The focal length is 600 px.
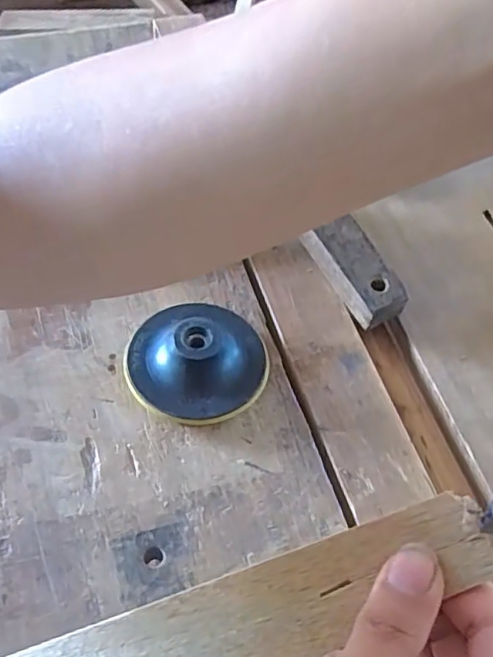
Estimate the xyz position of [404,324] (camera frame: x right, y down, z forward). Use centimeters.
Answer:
(11.0, -0.1, 42.4)

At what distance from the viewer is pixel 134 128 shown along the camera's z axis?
7.33 inches

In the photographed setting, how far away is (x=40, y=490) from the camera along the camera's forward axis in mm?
332

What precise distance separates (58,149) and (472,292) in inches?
13.47

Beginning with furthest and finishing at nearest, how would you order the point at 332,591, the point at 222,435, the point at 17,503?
1. the point at 222,435
2. the point at 17,503
3. the point at 332,591

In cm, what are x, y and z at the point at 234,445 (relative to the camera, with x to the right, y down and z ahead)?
(-0.7, 7.3, 35.9)

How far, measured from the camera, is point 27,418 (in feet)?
1.183

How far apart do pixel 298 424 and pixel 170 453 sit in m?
0.081

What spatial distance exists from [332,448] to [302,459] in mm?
22

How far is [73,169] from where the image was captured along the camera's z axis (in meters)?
0.199

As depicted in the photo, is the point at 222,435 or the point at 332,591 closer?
the point at 332,591

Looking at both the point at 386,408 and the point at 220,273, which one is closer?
the point at 386,408

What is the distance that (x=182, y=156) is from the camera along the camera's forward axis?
0.600 ft

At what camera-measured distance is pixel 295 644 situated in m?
0.199

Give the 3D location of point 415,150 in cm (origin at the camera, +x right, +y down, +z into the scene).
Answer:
(4.3, -4.4, 16.0)

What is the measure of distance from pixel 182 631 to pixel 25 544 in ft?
0.456

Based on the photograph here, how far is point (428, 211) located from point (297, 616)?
1.253ft

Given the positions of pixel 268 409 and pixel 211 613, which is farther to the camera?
pixel 268 409

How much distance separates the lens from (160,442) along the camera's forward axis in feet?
1.169

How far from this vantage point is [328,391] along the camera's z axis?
1.269 feet

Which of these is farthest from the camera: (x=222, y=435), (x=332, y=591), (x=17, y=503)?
(x=222, y=435)

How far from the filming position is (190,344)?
0.366 metres

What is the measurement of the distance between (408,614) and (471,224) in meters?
0.385
